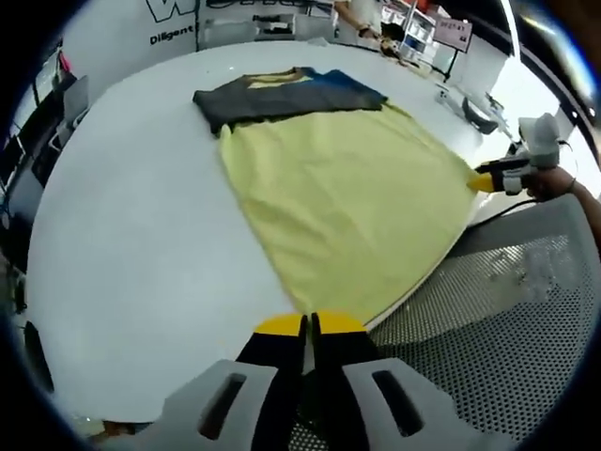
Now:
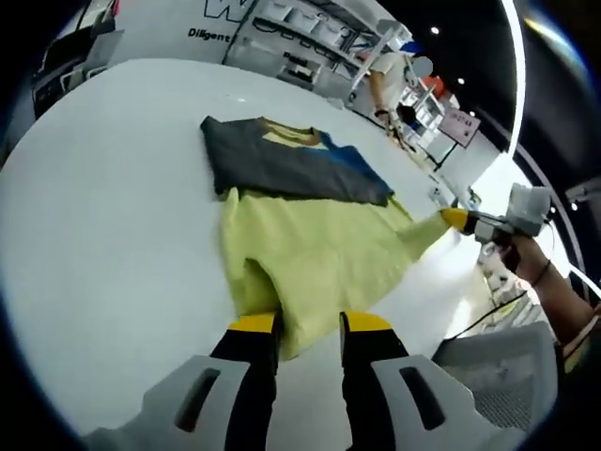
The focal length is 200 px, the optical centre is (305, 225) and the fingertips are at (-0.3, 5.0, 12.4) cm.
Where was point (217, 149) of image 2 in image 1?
[208, 107]
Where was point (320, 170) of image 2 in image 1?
[304, 94]
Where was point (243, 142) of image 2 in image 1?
[230, 95]
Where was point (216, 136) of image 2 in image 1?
[206, 100]
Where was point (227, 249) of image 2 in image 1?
[226, 164]
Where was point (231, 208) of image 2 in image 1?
[224, 137]
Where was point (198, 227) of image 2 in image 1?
[203, 158]
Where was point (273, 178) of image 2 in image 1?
[258, 109]
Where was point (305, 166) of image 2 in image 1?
[289, 95]
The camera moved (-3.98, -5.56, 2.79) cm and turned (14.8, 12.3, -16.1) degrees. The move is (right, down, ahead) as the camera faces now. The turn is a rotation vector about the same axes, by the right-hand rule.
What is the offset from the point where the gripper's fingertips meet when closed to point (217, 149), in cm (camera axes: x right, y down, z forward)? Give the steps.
Same point in image 1: (208, 107)
Lens distortion: too large to triangulate
Depth ≈ 19.9 cm
Right of the camera ≈ -9.9 cm
Down from the camera ≈ -8.5 cm
Offset = (right, down, depth) - fingertips = (-9.9, -8.5, 19.9) - (-0.3, 5.0, 12.4) = (-9.6, -13.5, 7.5) cm
Is that point where the fingertips would close? no
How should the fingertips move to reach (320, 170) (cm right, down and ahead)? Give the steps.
Same point in image 1: (304, 94)
Lens distortion: too large to triangulate
Depth ≈ 29.0 cm
Right of the camera ≈ 2.3 cm
Down from the camera ≈ -8.1 cm
Offset = (right, down, depth) - fingertips = (2.3, -8.1, 29.0) - (-0.3, 5.0, 12.4) = (2.6, -13.1, 16.6) cm
Is that point where the fingertips would close? no
